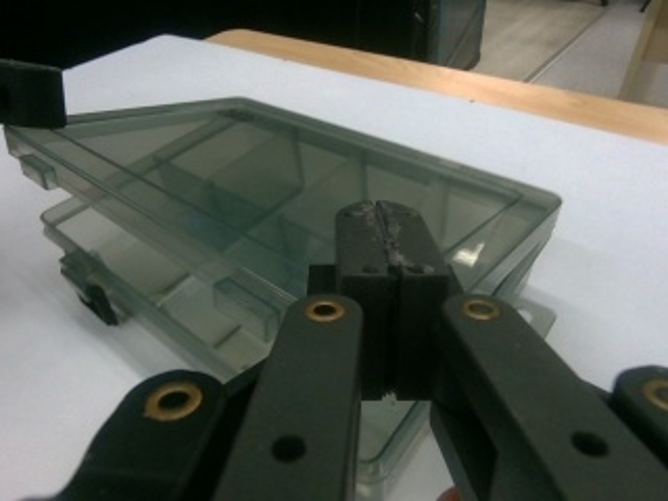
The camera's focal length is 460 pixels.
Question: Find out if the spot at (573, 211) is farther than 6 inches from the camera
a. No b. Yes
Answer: b

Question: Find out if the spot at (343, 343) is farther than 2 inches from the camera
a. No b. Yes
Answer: b

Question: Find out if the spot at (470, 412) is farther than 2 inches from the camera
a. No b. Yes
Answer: b

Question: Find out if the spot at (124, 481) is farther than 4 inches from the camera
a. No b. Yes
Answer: a

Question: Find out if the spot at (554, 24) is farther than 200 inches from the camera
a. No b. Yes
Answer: a

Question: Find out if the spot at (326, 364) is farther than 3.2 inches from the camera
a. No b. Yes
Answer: a

